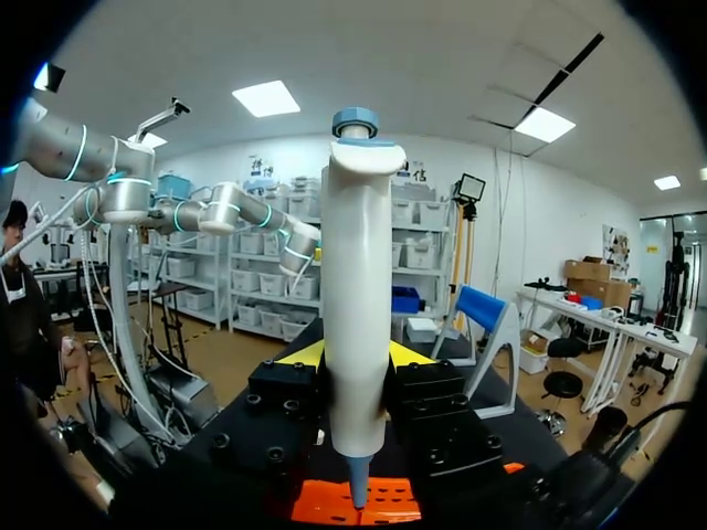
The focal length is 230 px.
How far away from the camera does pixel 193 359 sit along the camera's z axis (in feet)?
5.30

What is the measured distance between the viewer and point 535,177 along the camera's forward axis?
2.48 meters

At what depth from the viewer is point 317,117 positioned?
2.40m

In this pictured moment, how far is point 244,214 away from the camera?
802 mm

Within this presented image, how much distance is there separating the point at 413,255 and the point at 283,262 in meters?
1.58

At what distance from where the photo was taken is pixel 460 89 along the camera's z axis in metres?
1.58

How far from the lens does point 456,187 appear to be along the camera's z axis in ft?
6.09

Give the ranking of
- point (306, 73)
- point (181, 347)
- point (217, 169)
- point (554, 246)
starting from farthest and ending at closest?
point (217, 169) → point (554, 246) → point (306, 73) → point (181, 347)

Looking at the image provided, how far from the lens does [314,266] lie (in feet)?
8.80

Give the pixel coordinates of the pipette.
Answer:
[356, 277]

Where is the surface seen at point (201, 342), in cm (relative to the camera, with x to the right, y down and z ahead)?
(-167.9, 90.9, 196.8)

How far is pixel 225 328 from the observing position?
247.8cm

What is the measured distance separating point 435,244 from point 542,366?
1.84 metres

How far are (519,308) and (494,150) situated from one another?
2.15 metres

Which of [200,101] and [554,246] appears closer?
[200,101]

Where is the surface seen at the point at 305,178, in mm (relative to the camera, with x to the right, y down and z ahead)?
(-538, -814, 2240)

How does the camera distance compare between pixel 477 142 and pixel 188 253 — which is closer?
pixel 477 142

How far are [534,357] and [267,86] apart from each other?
3669mm
